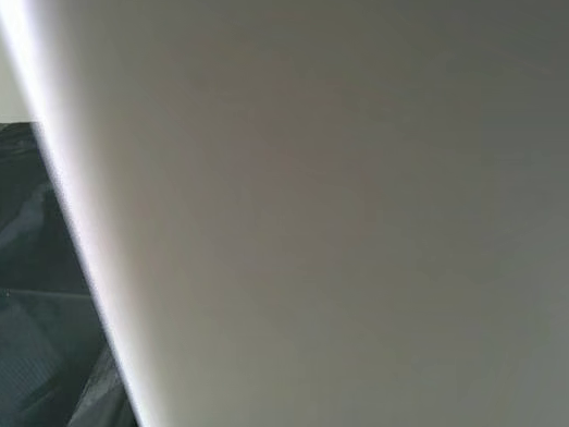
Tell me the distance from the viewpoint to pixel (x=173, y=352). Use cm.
6.9
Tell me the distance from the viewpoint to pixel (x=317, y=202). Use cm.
5.7
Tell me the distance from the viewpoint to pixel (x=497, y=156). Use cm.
6.3
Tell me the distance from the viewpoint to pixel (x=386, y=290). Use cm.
5.9
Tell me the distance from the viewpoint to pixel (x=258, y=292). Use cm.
6.1
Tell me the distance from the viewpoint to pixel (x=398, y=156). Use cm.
6.3
